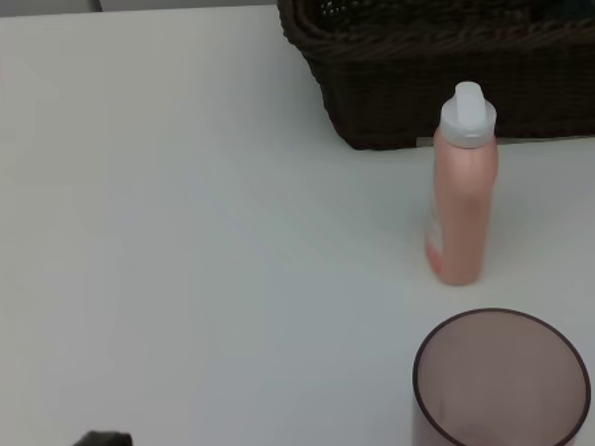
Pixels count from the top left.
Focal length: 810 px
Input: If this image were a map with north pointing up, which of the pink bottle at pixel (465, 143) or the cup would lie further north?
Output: the pink bottle
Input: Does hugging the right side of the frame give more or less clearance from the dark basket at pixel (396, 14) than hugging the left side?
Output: less
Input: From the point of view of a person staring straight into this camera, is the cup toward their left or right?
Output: left
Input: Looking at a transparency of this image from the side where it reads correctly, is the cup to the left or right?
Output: right
